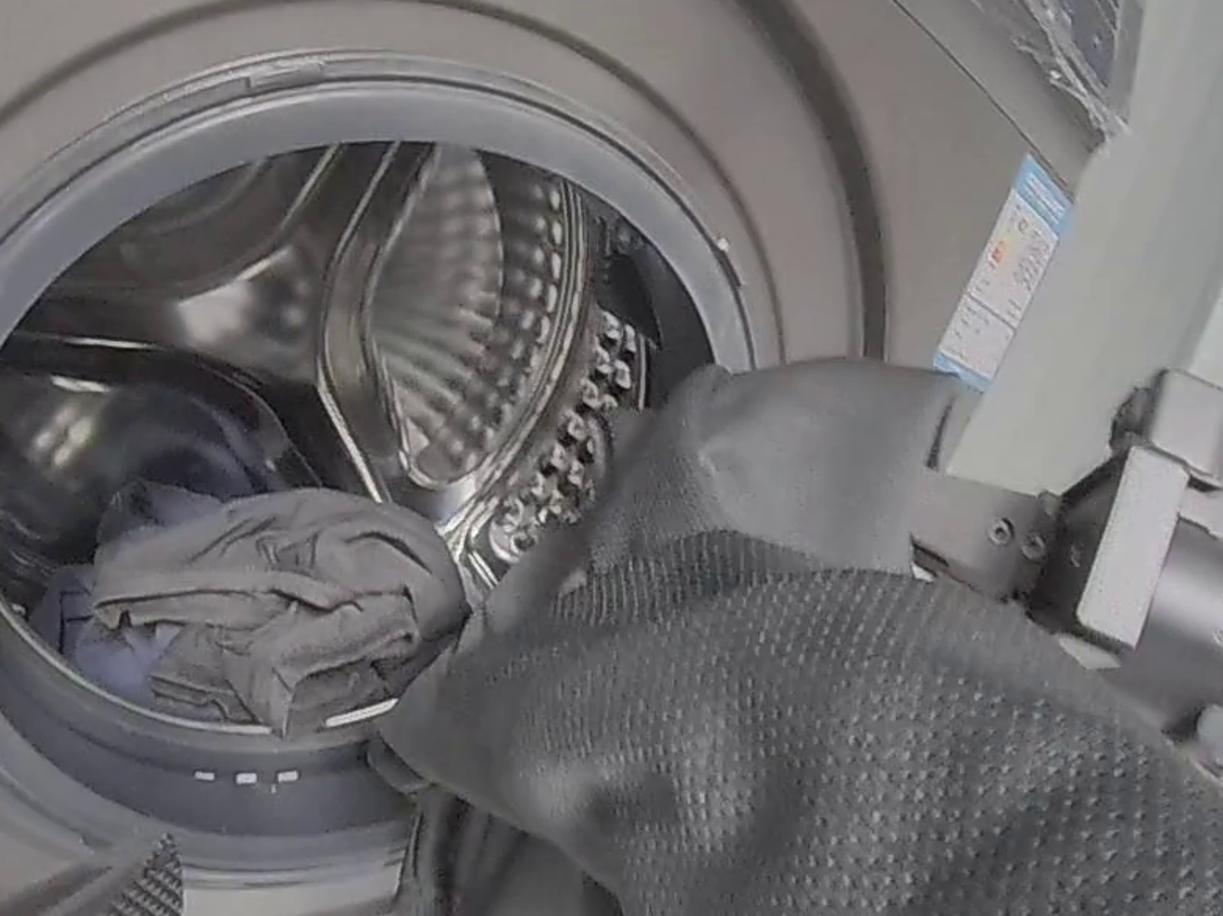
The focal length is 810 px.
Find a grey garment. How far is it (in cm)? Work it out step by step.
Location: (299, 605)
Endpoints: (164, 649), (452, 560)
Size in pixels = √((452 - 164)² + (649 - 560)²) = 301 px
Actual size ≈ 16.1 cm
Distance = focal length · actual size / size in pixels = 810 · 16.1 / 301 = 43.3 cm
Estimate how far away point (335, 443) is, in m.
0.565
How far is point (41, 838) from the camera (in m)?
0.253
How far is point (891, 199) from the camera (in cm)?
30.9
